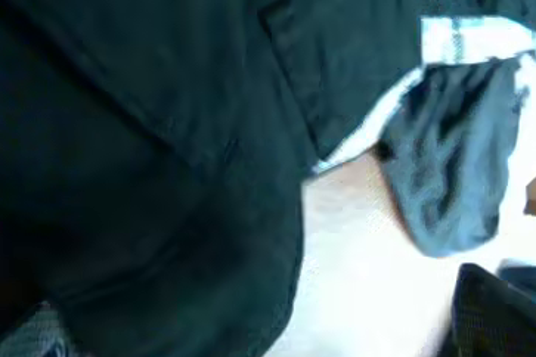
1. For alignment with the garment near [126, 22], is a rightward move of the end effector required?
No
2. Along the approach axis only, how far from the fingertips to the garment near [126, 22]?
Approx. 0.031 metres
